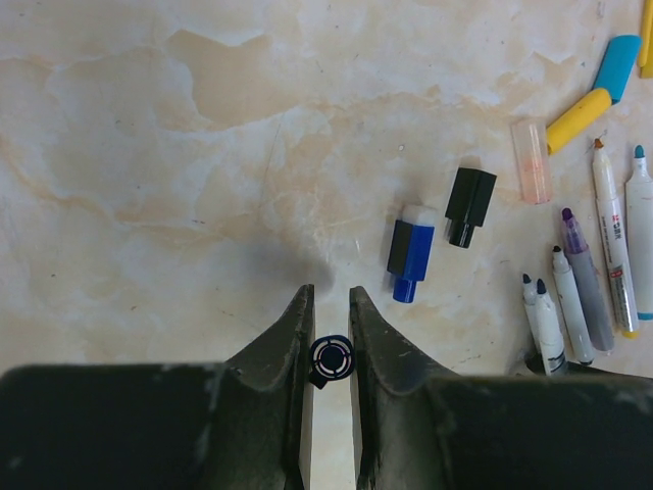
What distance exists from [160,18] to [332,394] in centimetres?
15.3

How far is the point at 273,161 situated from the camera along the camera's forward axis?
14.1 centimetres

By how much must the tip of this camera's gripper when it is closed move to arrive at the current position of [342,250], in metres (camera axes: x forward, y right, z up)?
(0.010, 0.003, 0.017)

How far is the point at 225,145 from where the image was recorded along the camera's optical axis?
0.437 ft

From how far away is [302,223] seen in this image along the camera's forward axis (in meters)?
0.150

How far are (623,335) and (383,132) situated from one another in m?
0.216

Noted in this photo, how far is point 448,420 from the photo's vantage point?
32 mm

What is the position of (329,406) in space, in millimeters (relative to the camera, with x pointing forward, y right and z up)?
(175, -1, -71)

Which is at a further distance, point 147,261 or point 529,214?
point 529,214

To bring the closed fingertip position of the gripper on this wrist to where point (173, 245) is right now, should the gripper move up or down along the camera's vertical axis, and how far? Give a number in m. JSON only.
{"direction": "up", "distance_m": 0.019}

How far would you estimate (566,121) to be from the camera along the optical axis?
0.183 metres

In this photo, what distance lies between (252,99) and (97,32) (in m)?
0.047

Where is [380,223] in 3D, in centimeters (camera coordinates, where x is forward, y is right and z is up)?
(16.4, 2.0, 0.9)

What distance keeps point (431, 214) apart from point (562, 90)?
9.7 cm

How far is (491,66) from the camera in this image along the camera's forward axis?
6.63 inches

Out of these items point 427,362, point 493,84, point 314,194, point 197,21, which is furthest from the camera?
point 493,84

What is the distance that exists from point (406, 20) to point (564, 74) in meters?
0.090

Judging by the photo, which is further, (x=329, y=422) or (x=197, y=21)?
(x=329, y=422)

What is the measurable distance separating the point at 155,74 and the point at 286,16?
4.7 cm

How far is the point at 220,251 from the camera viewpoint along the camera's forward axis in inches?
5.53

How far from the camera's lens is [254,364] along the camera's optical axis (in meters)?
0.078

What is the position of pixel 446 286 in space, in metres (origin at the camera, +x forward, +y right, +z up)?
(0.186, 0.053, -0.019)

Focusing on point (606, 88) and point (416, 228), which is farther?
point (606, 88)

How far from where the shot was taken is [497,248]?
194mm

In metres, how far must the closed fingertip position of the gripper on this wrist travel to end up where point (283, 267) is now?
0.022

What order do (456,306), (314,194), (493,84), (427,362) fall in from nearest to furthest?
(427,362) < (314,194) < (493,84) < (456,306)

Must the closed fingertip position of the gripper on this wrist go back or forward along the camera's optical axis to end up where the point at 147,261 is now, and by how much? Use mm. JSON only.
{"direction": "back", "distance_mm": 18}
